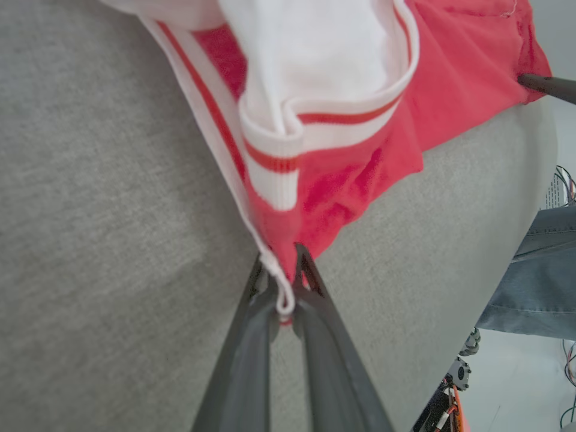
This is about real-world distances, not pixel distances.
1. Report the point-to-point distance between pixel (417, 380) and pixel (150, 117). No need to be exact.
20 cm
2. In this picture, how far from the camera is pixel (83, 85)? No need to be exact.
10 cm
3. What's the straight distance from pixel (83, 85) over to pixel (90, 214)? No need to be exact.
4 cm
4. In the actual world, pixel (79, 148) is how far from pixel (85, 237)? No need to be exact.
3 cm
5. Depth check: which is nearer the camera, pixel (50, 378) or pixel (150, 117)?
pixel (50, 378)
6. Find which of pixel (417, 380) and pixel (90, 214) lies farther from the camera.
pixel (417, 380)
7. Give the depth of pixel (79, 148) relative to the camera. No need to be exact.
10 cm
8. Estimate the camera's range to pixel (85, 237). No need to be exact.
9 cm
